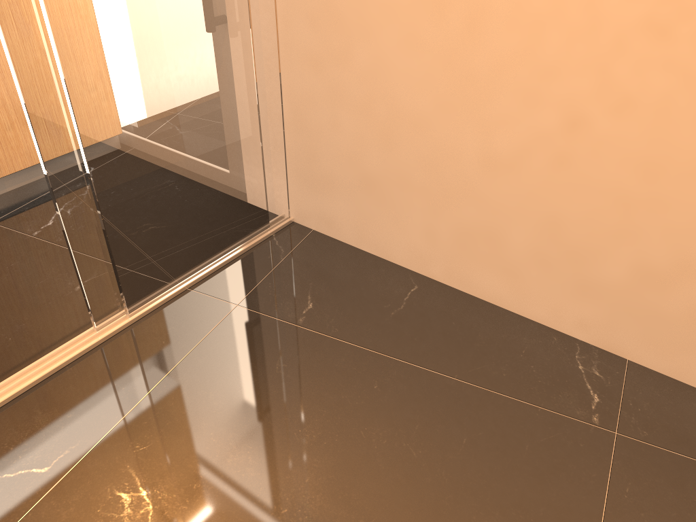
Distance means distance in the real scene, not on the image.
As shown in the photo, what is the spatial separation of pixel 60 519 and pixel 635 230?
1.77m

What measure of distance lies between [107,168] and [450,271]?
4.13 feet

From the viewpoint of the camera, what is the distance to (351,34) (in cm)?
207

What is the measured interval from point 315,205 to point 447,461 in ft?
4.21

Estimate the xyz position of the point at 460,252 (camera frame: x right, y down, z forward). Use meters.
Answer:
(0.42, -0.03, 2.23)

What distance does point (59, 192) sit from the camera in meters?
1.80

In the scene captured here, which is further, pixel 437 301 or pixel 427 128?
pixel 437 301

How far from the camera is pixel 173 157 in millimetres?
2062

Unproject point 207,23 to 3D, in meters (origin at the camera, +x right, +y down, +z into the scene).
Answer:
(-0.46, -0.78, 1.98)

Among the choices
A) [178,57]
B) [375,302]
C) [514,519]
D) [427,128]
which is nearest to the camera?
[514,519]

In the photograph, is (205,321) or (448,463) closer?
(448,463)

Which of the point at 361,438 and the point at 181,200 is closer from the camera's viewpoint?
the point at 361,438

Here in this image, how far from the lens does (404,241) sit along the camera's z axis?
2.38 meters

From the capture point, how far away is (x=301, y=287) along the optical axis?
2329 millimetres

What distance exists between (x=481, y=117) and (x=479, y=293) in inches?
26.6

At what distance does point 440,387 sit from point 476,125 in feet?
2.78

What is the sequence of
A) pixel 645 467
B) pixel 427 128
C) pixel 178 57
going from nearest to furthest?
pixel 645 467 → pixel 178 57 → pixel 427 128

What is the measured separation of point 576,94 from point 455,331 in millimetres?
874

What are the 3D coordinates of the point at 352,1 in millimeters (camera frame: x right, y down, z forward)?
(15, -865, 2010)

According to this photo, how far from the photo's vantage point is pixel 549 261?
6.61 ft

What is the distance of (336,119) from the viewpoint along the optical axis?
2.29m

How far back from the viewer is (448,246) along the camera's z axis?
225 cm

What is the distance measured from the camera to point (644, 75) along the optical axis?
62.2 inches
